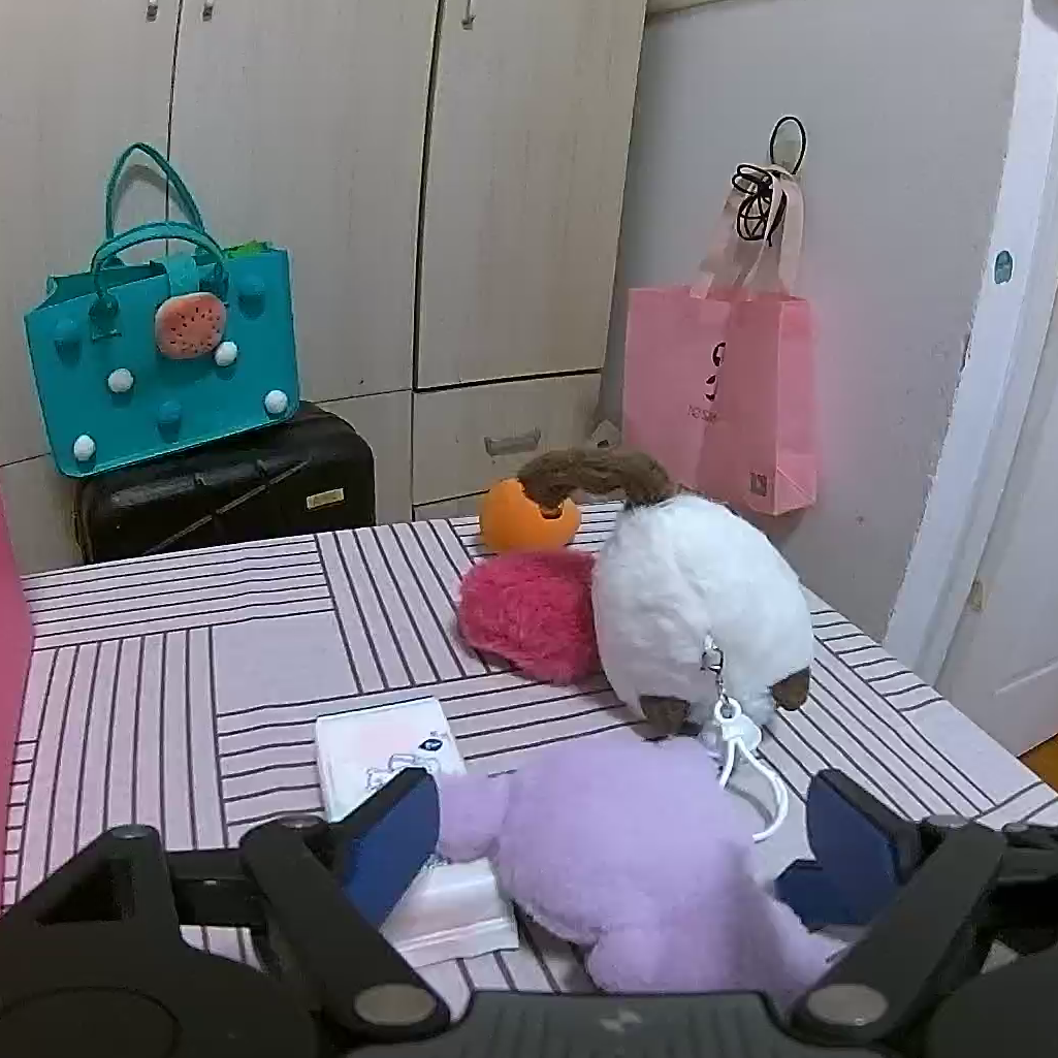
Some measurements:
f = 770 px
Reading the scene left to right like a line of text, which comes first, the orange toy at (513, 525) or the white plush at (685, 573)?
(A) the white plush
(B) the orange toy
-> B
If the white plush and the orange toy traded places, would the white plush end up to the right or left of the orange toy?
(A) left
(B) right
-> A
A robot reported the orange toy as the less distant object compared with the white plush. Was that report accurate?
(A) yes
(B) no
-> B
